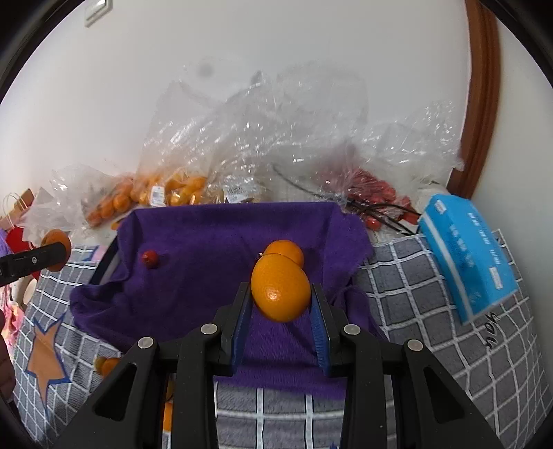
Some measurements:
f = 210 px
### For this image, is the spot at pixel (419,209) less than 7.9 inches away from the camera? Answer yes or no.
No.

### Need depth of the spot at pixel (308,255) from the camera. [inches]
Approximately 9.8 inches.

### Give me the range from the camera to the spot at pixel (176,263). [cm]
Approximately 25.1 centimeters.

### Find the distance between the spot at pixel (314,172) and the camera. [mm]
Approximately 262 millimeters.

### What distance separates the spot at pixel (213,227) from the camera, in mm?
Approximately 287 millimeters.

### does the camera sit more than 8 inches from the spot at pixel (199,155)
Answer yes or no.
Yes.

